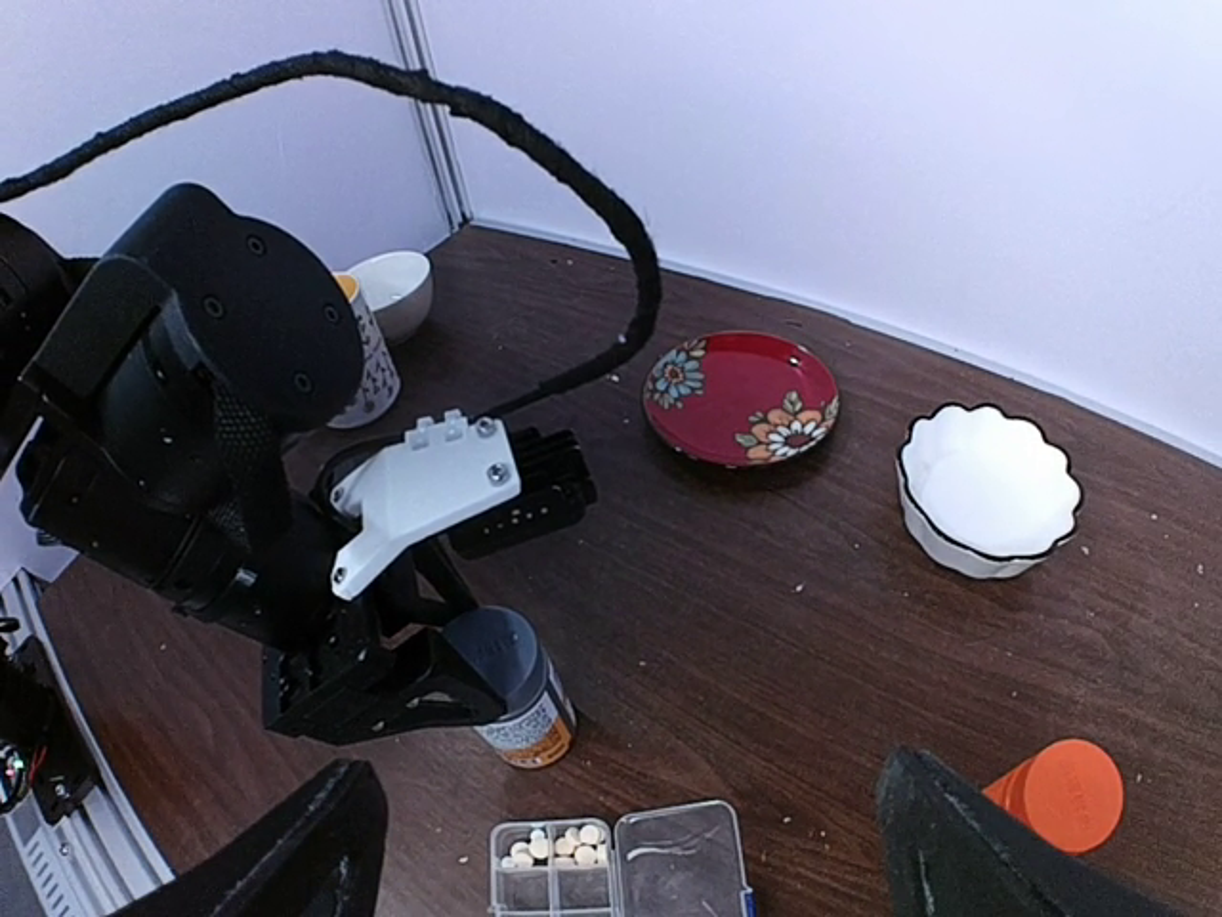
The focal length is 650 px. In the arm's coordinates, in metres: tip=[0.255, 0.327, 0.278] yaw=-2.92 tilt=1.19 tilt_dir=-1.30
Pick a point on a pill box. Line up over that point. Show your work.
Pill box: pixel (673, 864)
Spot straight below the gripper: (691, 911)
Error right in the image ≈ -0.008 m
Error up in the image ≈ 0.026 m
Image right, in the arm's axes = (cos(yaw), sin(yaw)) = (cos(-2.92), sin(-2.92)) = (-0.976, -0.220)
Image up, in the arm's axes = (-sin(yaw), cos(yaw)) = (0.220, -0.976)
Move = error right × image right + error up × image up = -0.008 × (-0.976, -0.220) + 0.026 × (0.220, -0.976) = (0.014, -0.024) m
Target = tip + move = (0.255, 0.327) + (0.014, -0.024) = (0.269, 0.303) m
Distance to move = √(0.014² + (-0.024)²) = 0.028 m
Lined up before moving (within 0.02 m)? 0.028 ≥ 0.02, so no
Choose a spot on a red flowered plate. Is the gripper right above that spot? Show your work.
Red flowered plate: pixel (739, 400)
Spot straight below the gripper: (691, 911)
Error right in the image ≈ 0.064 m
Error up in the image ≈ 0.369 m
Image right, in the arm's axes = (cos(yaw), sin(yaw)) = (cos(-2.92), sin(-2.92)) = (-0.976, -0.220)
Image up, in the arm's axes = (-sin(yaw), cos(yaw)) = (0.220, -0.976)
Move = error right × image right + error up × image up = 0.064 × (-0.976, -0.220) + 0.369 × (0.220, -0.976) = (0.019, -0.374) m
Target = tip + move = (0.255, 0.327) + (0.019, -0.374) = (0.274, -0.047) m
Distance to move = √(0.019² + (-0.374)²) = 0.374 m
Lined up (within 0.02 m)? 0.374 ≥ 0.02, so no
